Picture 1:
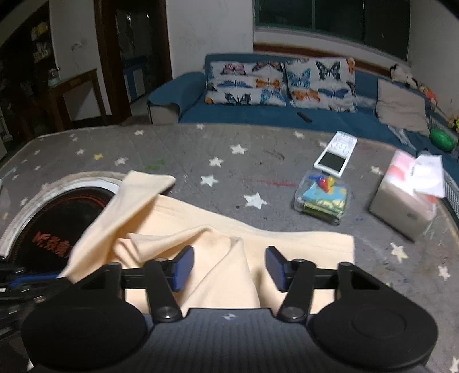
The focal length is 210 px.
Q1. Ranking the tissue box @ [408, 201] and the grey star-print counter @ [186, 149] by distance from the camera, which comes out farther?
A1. grey star-print counter

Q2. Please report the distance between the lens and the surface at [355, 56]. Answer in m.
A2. 1.66

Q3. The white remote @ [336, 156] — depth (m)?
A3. 0.31

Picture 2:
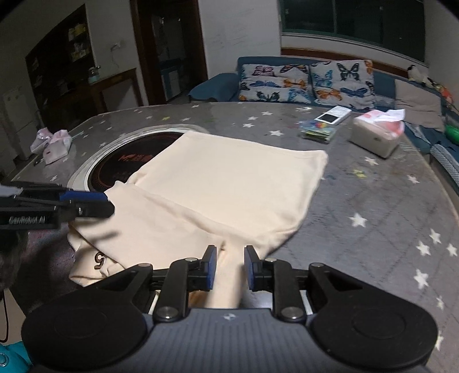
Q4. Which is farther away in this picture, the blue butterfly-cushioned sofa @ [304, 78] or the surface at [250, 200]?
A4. blue butterfly-cushioned sofa @ [304, 78]

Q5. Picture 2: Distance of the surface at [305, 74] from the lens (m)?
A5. 1.57

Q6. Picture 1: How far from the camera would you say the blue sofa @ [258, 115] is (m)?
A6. 1.28

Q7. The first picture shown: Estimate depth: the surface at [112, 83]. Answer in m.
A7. 1.90

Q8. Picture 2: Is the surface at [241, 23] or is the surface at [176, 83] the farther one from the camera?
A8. surface at [176, 83]

